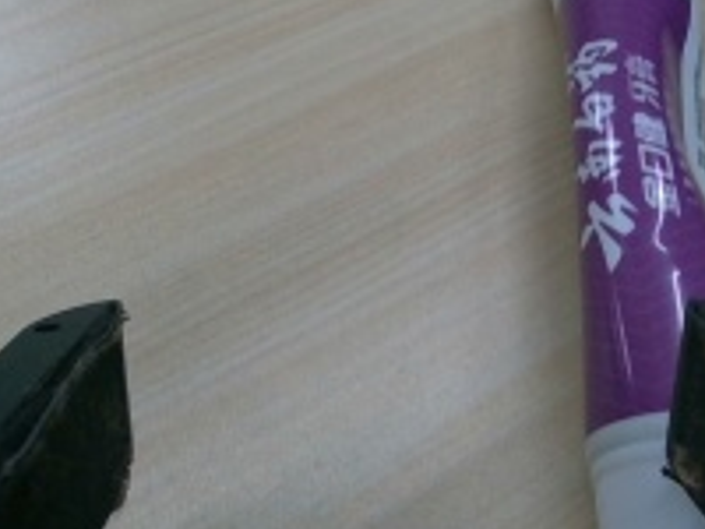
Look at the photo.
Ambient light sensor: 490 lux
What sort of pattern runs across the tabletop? Pale, streaky wood grain
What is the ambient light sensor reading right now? The ambient light sensor reads 490 lux.
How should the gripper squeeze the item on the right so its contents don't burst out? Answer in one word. Gently
Is the distance from the camera to pixel (385, 188) greater than the distance to pixel (590, 340)? Yes.
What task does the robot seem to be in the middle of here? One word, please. Grasping
Say the depth of pixel (660, 449). [inches] 4.6
In terms of depth, which comes first from the camera: pixel (96, 51) or the tube at (632, 202)? tube at (632, 202)
Give an estimate of the distance between the tube at (632, 202) and pixel (435, 220). [inches] 1.6
